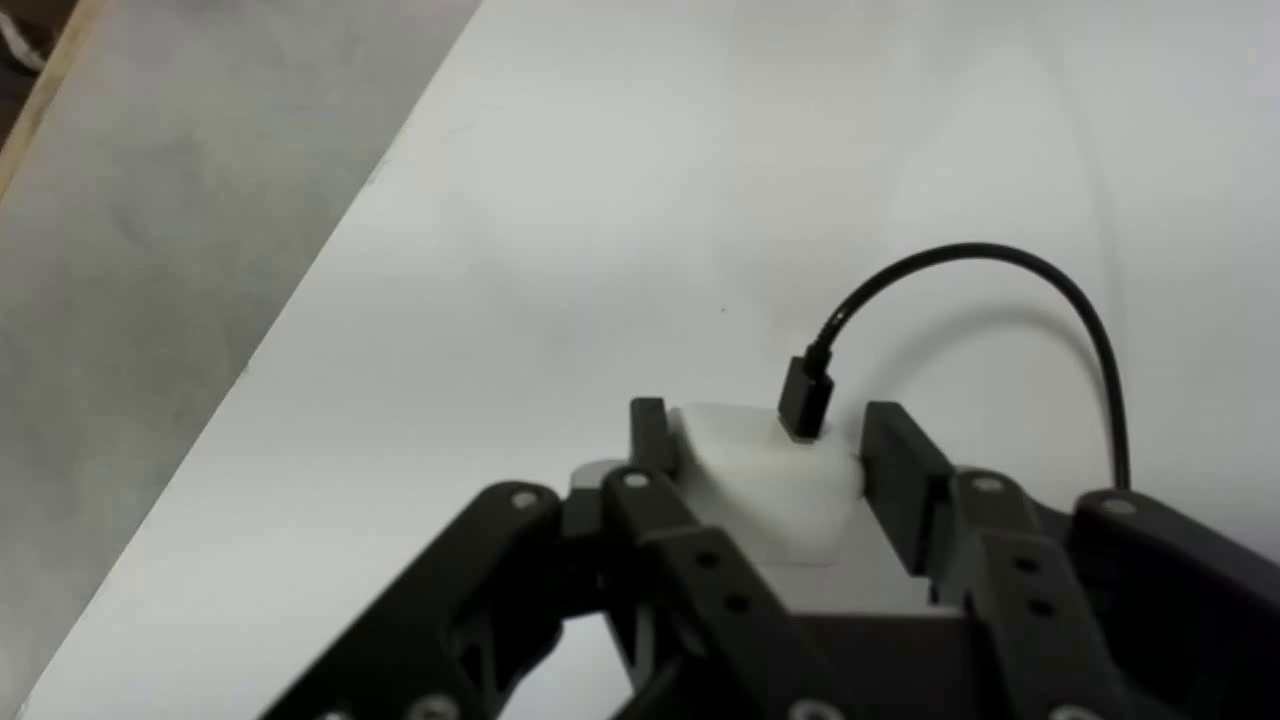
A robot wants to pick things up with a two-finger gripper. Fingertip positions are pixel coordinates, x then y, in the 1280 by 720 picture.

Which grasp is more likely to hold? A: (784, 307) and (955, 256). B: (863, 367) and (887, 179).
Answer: B

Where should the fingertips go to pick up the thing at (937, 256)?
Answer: [[863, 211], [917, 334]]

